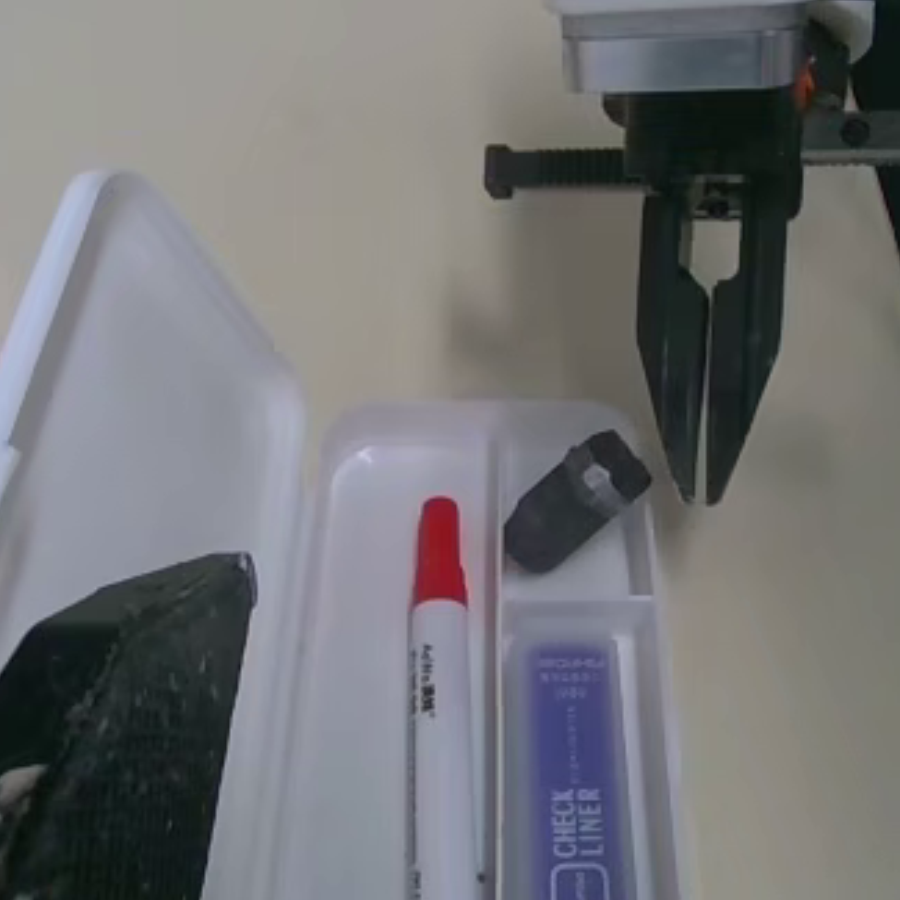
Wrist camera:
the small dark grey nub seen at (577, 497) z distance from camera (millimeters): 274
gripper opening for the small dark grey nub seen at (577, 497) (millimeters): 19
